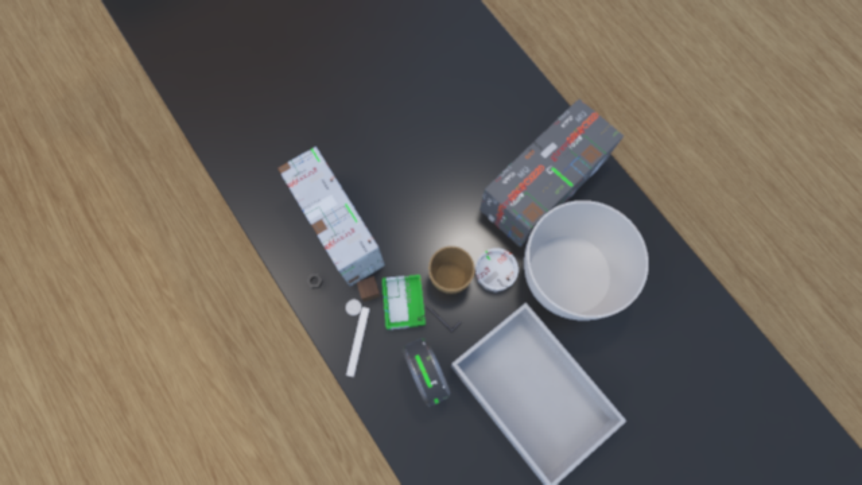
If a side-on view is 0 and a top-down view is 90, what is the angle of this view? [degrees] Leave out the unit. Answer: 74
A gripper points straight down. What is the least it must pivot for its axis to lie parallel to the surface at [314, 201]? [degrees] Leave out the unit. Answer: 90
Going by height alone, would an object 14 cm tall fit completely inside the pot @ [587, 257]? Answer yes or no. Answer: No.
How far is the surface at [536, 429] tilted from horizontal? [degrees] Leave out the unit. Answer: 0
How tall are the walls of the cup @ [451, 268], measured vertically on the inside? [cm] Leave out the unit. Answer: 5
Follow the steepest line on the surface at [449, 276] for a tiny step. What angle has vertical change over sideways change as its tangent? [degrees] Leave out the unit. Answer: 0
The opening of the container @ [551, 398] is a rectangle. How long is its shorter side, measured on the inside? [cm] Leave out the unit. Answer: 12
